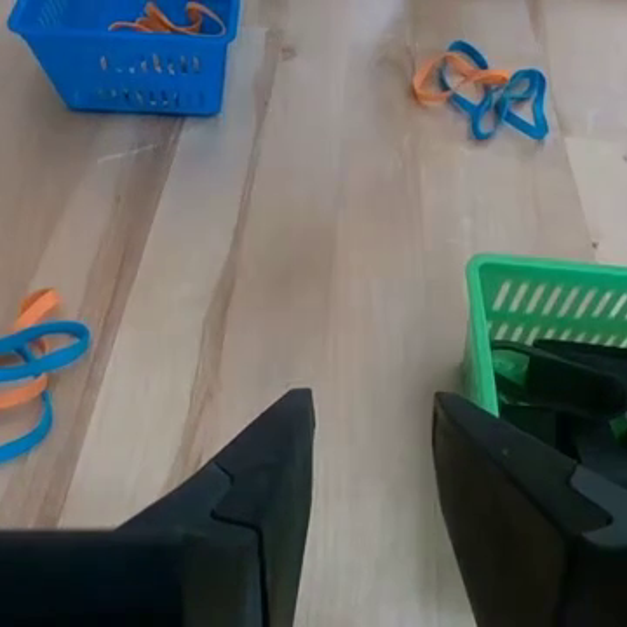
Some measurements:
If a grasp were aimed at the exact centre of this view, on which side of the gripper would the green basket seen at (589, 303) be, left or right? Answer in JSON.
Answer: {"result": "right"}
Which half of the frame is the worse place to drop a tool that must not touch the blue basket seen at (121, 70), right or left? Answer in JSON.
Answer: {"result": "left"}
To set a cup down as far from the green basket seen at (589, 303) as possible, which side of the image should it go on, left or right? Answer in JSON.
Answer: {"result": "left"}
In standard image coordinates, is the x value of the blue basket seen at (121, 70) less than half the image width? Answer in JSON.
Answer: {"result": "yes"}
